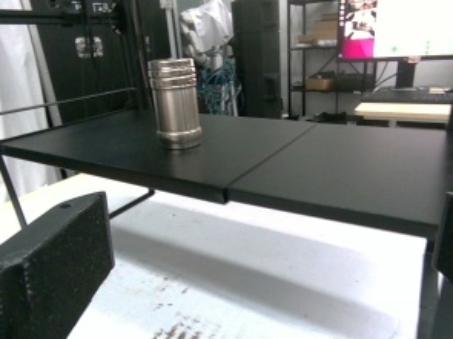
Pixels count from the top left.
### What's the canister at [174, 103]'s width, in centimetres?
3.9 cm.

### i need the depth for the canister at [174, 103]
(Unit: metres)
0.295 m.

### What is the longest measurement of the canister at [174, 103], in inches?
3.1 in.

